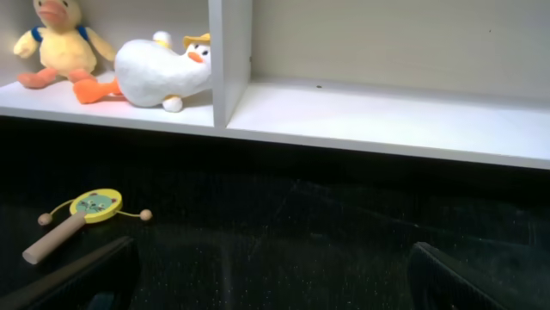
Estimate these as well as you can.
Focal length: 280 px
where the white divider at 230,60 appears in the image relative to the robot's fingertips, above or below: above
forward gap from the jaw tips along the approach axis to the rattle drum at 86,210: 0.160m
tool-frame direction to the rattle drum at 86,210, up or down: down
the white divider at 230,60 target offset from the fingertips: 0.052m left / 0.021m up / 0.248m forward
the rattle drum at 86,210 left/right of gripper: left
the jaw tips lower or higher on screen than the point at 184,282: higher
